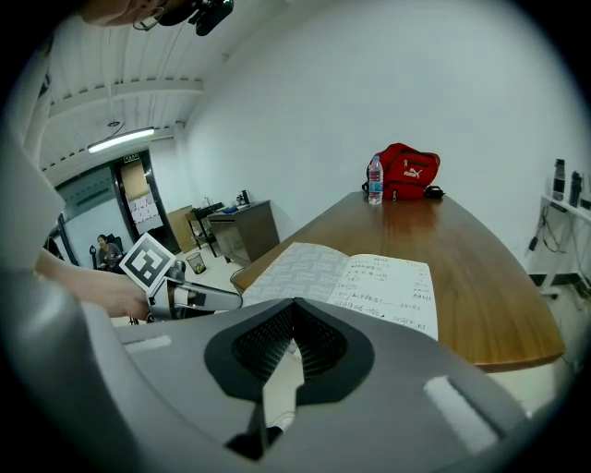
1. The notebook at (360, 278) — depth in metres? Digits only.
0.21
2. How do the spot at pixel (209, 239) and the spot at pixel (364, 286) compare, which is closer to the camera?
spot at pixel (364, 286)
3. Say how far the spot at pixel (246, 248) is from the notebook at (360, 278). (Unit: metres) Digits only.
1.31
